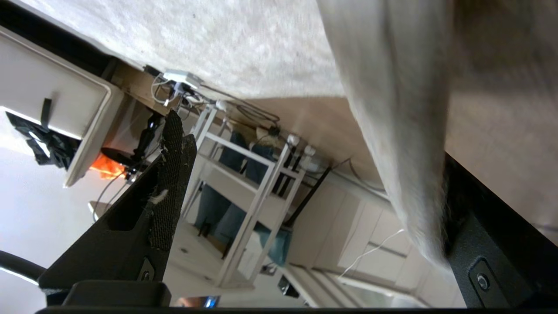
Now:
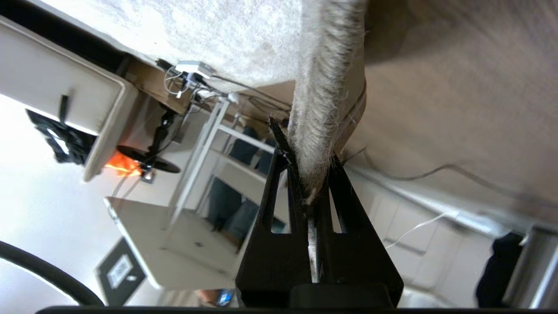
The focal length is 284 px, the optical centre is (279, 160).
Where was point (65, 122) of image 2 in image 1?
[47, 125]
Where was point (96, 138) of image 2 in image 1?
[80, 142]
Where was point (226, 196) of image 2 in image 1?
[215, 202]
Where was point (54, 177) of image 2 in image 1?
[34, 180]
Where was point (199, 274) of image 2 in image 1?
[183, 281]
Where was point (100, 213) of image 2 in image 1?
[84, 219]
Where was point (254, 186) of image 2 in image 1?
[242, 193]
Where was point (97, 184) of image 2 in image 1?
[80, 188]
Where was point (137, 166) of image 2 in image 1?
[122, 169]
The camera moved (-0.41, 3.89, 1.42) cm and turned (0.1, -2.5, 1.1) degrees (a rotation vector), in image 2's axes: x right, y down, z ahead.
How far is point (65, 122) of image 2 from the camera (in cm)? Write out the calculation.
Same point in image 1: (47, 125)
Lens distortion: small
With the camera's turn undone = (47, 125) rotated by (-0.1, 2.5, -1.1) degrees = (66, 131)
Disparity in y = 131 − 122 = 9 px, too small to triangulate
Depth by eye ≈ 122.0 cm
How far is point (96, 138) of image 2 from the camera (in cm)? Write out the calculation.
Same point in image 1: (80, 142)
Lens distortion: small
With the camera's turn undone = (80, 142) rotated by (-0.1, 2.5, -1.1) degrees = (98, 147)
Disparity in y = 147 − 138 = 9 px, too small to triangulate
Depth by eye ≈ 135.0 cm
